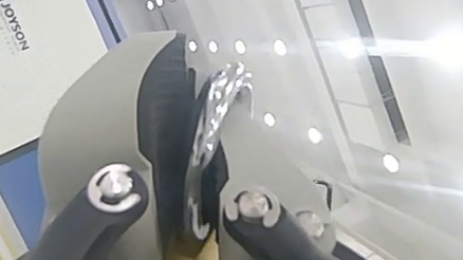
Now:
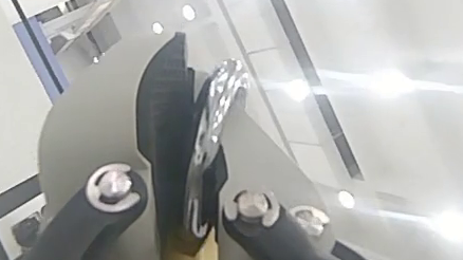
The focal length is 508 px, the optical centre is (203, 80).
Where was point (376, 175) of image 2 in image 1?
[425, 143]
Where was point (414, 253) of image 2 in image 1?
[456, 223]
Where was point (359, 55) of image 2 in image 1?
[421, 18]
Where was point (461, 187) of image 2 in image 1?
out of view
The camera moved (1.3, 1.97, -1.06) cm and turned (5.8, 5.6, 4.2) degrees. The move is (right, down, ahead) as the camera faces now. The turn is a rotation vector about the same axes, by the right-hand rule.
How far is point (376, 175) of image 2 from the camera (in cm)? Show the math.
In image 1: (425, 143)
Lens distortion: small
With the camera's turn undone = (425, 143) rotated by (-5.8, -5.6, -4.2) degrees = (377, 178)
Disparity in y = 178 - 175 = 3 px, too small to triangulate
Depth: about 597.8 cm
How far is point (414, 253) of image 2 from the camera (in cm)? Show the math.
In image 1: (456, 223)
Lens distortion: small
With the camera's turn undone = (456, 223) rotated by (-5.8, -5.6, -4.2) degrees = (415, 255)
Disparity in y = 255 - 253 = 2 px, too small to triangulate
Depth: about 594.9 cm
